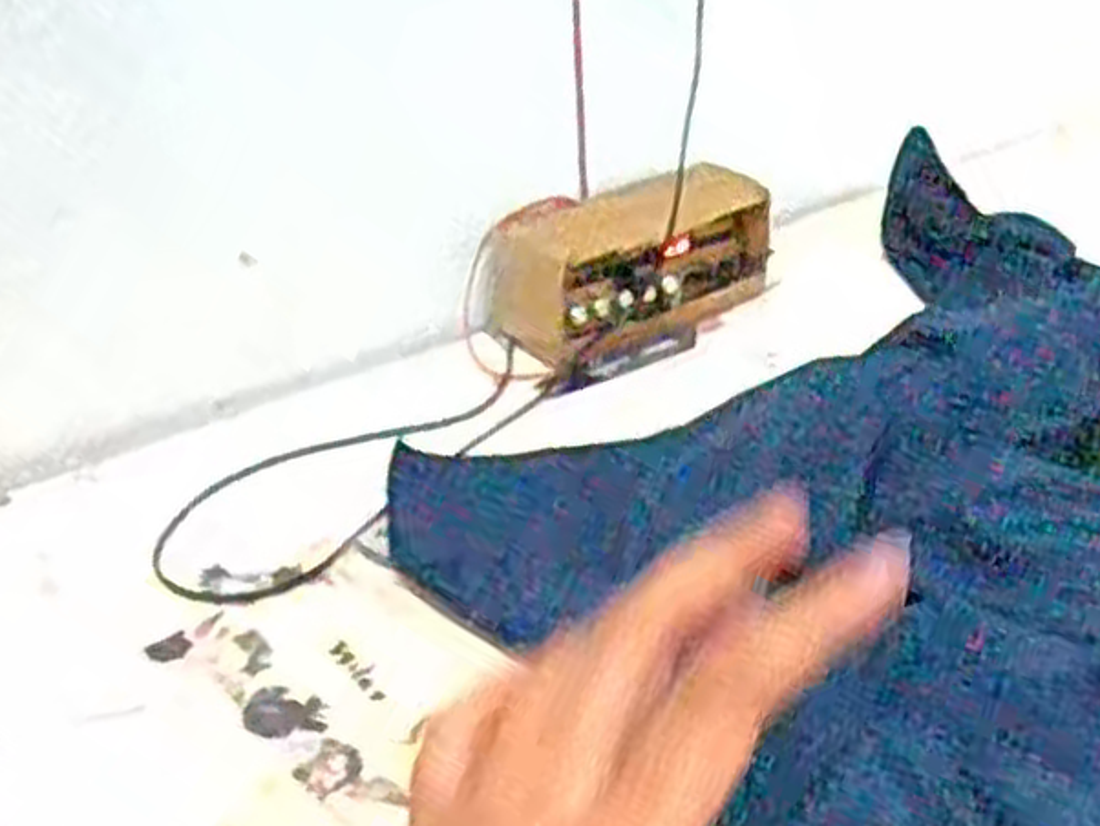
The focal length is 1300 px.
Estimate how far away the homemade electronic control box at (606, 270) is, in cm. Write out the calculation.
Opposite edges: (485, 319), (770, 220)
Real size ≈ 19.6 cm
Apparent size = √((770 - 485)² + (319 - 220)²) = 302 px
Distance from the camera = focal length · real size / apparent size = 1300 · 19.6 / 302 = 84.4 cm
